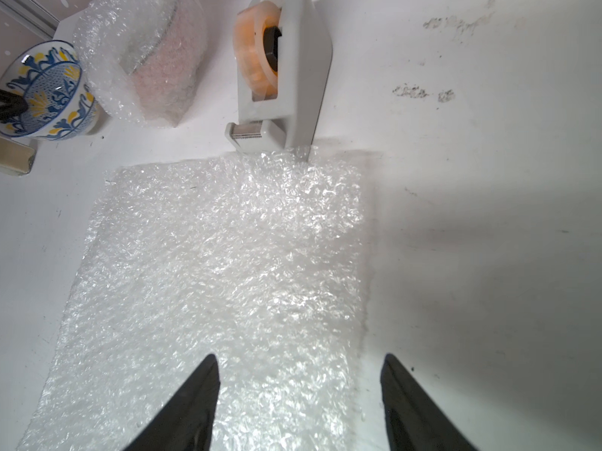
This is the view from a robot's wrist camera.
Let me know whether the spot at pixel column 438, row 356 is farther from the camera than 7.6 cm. Yes.
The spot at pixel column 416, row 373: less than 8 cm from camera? No.
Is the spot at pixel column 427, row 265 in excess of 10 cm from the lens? Yes.
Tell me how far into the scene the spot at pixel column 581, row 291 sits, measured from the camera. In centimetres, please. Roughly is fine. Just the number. 12
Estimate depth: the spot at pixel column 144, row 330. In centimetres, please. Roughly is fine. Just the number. 22
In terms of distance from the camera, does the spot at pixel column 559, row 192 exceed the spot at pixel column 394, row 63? No.
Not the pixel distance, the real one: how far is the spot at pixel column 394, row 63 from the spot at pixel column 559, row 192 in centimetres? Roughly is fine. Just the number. 12
